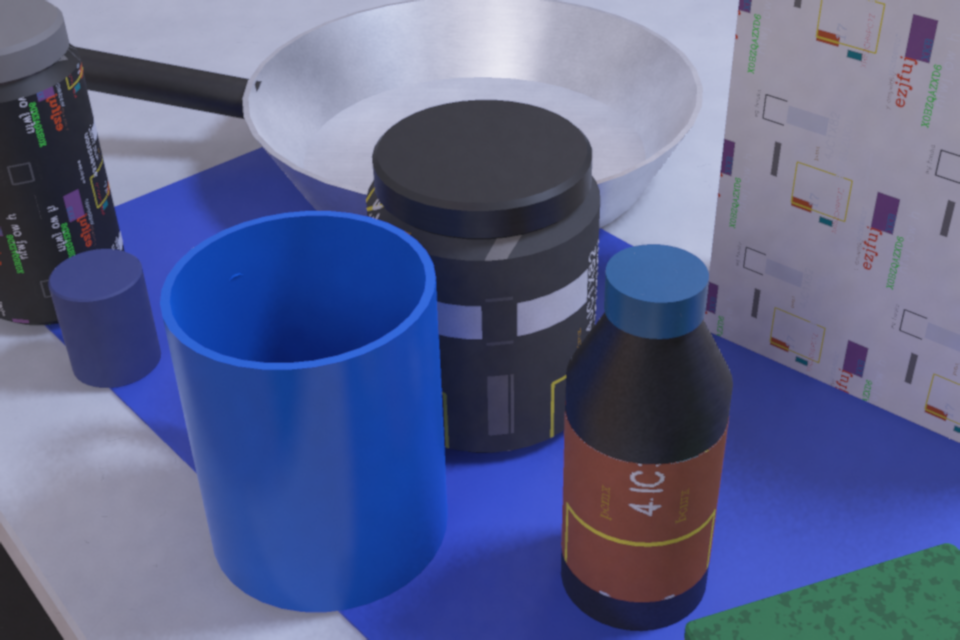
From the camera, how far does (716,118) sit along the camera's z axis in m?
0.715

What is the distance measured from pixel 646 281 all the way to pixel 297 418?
113mm

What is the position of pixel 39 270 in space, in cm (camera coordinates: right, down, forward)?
(-19.2, -2.2, 54.1)

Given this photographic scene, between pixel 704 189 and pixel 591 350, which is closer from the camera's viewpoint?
pixel 591 350

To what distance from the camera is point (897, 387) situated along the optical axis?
49.7 cm

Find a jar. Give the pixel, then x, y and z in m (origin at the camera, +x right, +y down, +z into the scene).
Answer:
(497,257), at (0.006, -0.022, 0.429)

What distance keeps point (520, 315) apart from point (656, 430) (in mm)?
95

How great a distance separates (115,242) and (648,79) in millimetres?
306

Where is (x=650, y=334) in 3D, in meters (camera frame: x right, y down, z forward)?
(0.049, 0.004, 0.358)

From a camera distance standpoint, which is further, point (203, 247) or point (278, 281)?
point (278, 281)

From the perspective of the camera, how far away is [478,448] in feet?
1.583

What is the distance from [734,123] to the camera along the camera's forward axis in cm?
48.8

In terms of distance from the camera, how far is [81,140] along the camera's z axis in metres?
0.529

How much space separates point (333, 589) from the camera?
42.3 centimetres

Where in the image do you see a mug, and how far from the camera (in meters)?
(317, 434), 0.380 meters

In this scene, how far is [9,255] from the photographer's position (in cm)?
53.5

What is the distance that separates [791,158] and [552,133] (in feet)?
0.313

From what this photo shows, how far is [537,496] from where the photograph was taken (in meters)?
0.472
